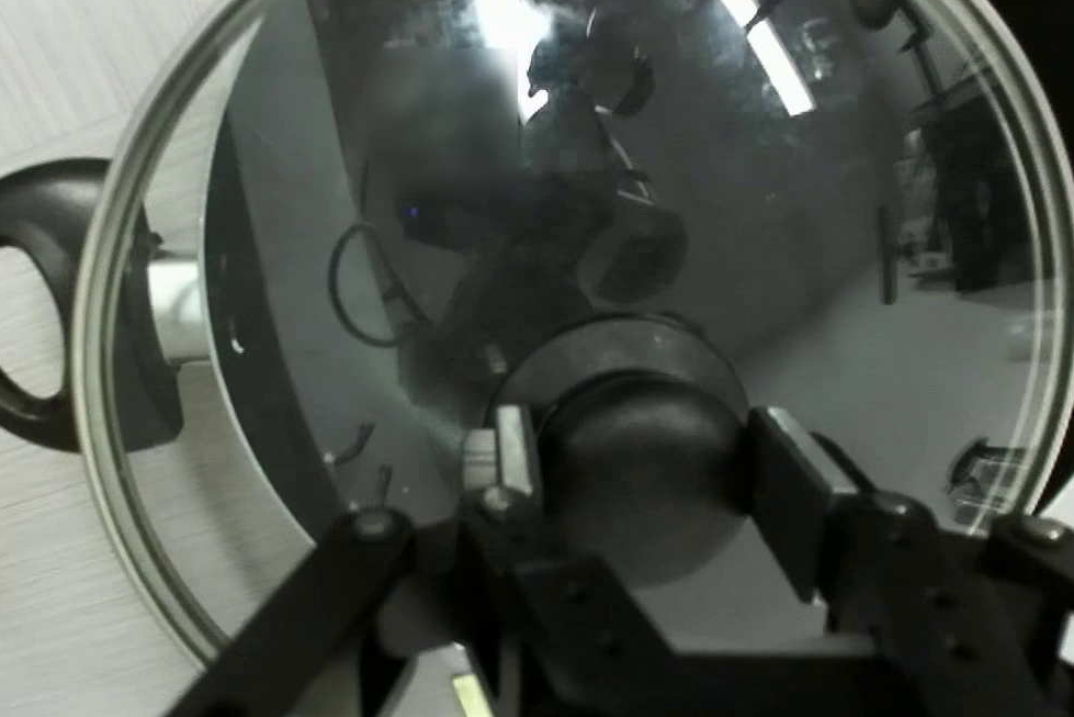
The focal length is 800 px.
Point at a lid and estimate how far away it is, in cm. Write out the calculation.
Pixel: (530, 183)
Endpoints: (76, 343), (1069, 178)
Apparent size = √((1069 - 76)² + (343 - 178)²) = 1007 px
Actual size ≈ 25.0 cm
Depth = focal length × actual size / apparent size = 800 × 25.0 / 1007 = 19.9 cm
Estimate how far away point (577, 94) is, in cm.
19.2
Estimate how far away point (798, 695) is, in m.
0.090
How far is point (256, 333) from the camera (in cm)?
20.5
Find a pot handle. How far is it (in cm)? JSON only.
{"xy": [29, 214], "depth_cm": 19.1}
